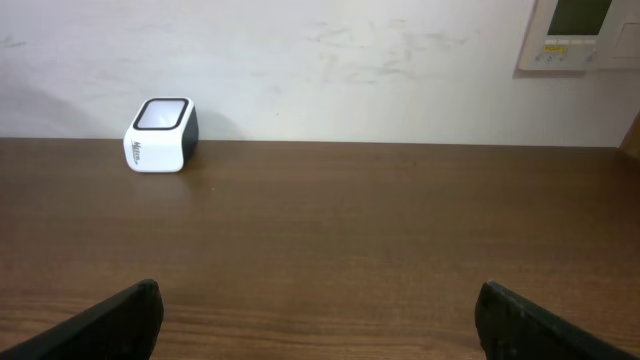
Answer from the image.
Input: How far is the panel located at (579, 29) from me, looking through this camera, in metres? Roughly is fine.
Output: Roughly 0.51 metres
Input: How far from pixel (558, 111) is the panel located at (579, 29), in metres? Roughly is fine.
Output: Roughly 0.14 metres
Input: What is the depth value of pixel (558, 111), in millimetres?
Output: Roughly 590 millimetres
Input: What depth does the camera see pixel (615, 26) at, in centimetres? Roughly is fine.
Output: Roughly 51 centimetres
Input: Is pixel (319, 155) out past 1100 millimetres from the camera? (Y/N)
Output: N
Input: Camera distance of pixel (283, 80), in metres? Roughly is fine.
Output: Roughly 0.58 metres
